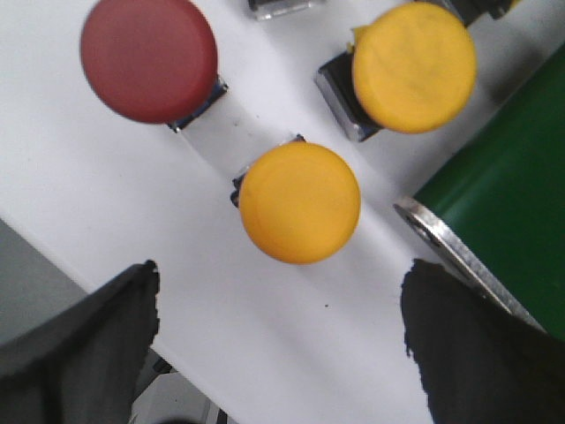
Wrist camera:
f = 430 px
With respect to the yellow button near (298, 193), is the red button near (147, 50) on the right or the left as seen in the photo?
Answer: left
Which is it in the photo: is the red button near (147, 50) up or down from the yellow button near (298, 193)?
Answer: up
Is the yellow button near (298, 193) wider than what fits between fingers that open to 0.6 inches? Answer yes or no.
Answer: yes
